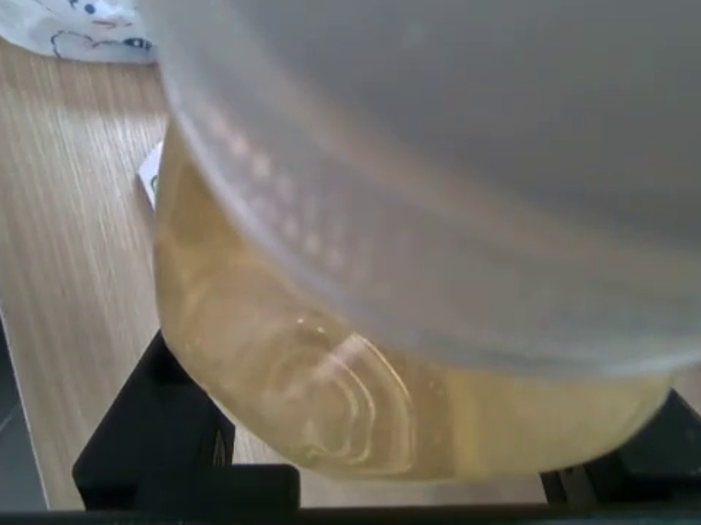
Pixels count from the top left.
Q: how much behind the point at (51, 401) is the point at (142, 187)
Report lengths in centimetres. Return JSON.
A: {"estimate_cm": 5.6}
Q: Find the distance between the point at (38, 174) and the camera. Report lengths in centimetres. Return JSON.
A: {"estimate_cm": 29.3}
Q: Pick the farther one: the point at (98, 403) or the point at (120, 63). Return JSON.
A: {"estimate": "point at (120, 63)"}
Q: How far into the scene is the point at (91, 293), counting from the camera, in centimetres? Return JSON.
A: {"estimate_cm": 29.8}
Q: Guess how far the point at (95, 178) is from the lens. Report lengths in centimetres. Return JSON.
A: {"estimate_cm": 31.3}
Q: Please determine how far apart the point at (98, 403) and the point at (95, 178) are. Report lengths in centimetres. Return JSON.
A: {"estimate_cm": 14.8}
